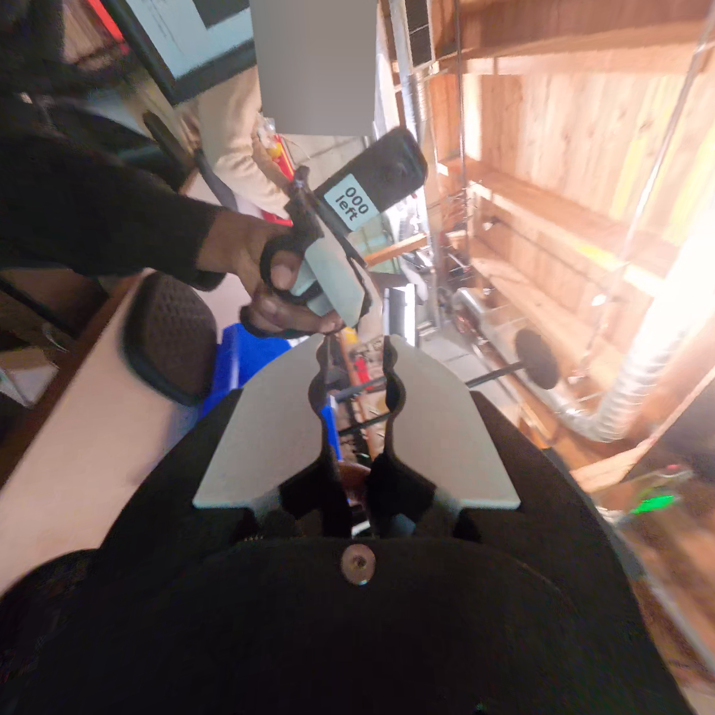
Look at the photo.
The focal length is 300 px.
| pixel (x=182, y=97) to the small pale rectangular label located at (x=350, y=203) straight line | 36cm |
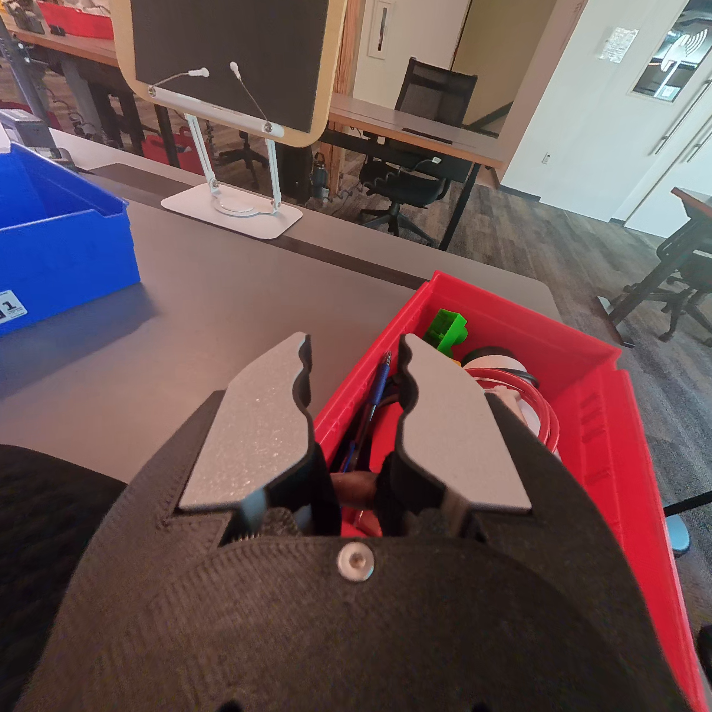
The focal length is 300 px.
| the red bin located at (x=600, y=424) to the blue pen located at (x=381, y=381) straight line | 21cm |
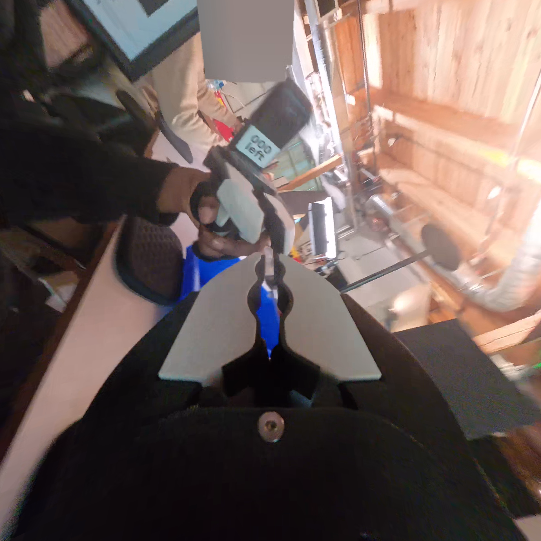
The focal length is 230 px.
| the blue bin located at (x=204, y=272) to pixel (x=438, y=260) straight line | 194cm |
